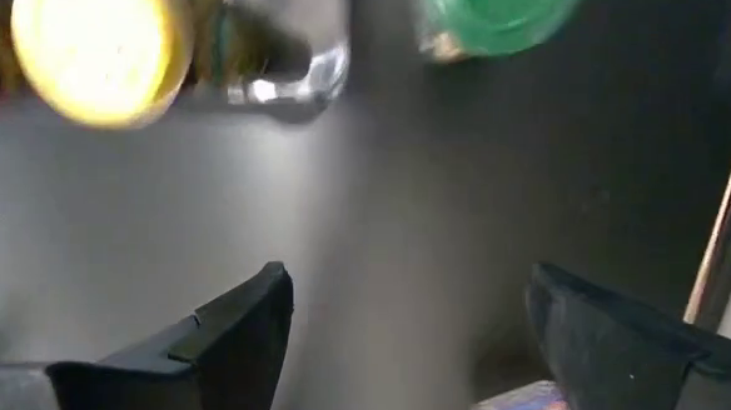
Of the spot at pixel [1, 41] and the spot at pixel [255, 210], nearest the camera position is the spot at pixel [1, 41].
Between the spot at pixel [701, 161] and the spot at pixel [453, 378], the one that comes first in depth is the spot at pixel [701, 161].
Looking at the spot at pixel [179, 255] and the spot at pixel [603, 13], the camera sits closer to the spot at pixel [603, 13].
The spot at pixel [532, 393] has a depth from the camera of 29 centimetres.
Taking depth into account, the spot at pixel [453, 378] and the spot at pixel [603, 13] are 25 centimetres apart.
